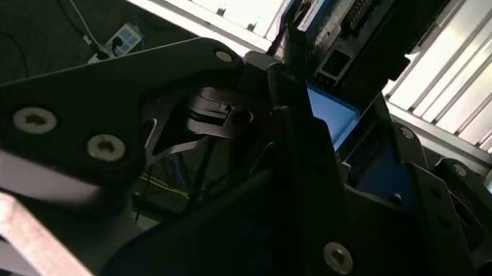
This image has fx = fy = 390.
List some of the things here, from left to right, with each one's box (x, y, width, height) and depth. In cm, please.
1. white power strip: [88, 23, 55, 41], 135.4 cm
2. blue plastic holder: [308, 86, 52, 64], 13.4 cm

